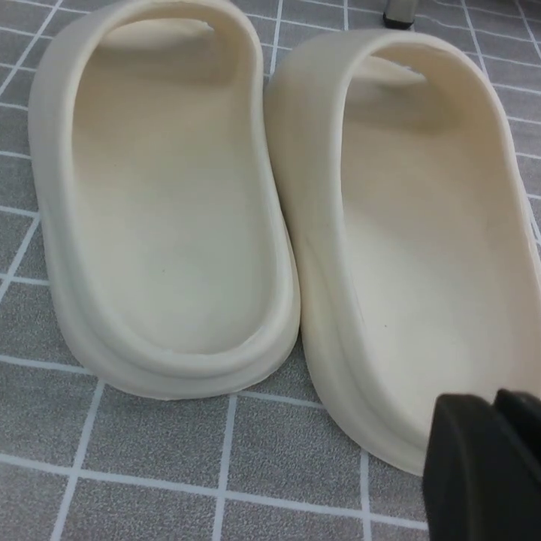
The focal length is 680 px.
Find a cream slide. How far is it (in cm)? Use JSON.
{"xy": [416, 219], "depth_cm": 30.0}
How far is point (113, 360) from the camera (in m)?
0.225
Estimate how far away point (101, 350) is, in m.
0.226
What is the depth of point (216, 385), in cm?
22.9
